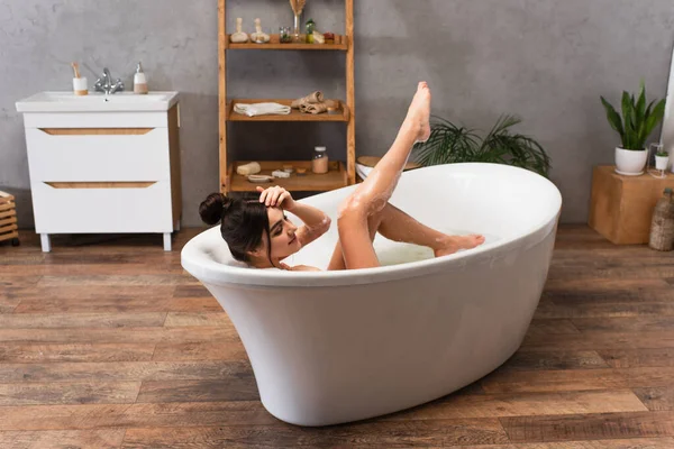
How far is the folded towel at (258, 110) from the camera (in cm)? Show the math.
Opposite edges: (233, 110), (291, 108)
Actual size: about 27.9 cm
Size in the image = sqrt((291 - 233)^2 + (110 - 108)^2) = 58 px
Focal length: about 750 px
Depth = focal length * actual size / size in the image = 750 * 27.9 / 58 = 360.8 cm
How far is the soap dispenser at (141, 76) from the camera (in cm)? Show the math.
Opposite edges: (140, 62), (140, 94)
Actual size: about 15.7 cm
Size in the image = 94 - 62 = 32 px
Depth = focal length * actual size / size in the image = 750 * 15.7 / 32 = 368.0 cm
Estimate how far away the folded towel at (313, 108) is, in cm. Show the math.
Opposite edges: (299, 110), (328, 107)
Actual size: about 13.6 cm
Size in the image = sqrt((328 - 299)^2 + (110 - 107)^2) = 29 px
Depth = focal length * actual size / size in the image = 750 * 13.6 / 29 = 351.7 cm
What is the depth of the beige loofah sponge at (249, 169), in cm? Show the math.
Opposite edges: (236, 171), (260, 166)
Actual size: about 12.5 cm
Size in the image = sqrt((260 - 236)^2 + (171 - 166)^2) = 25 px
Depth = focal length * actual size / size in the image = 750 * 12.5 / 25 = 375.0 cm
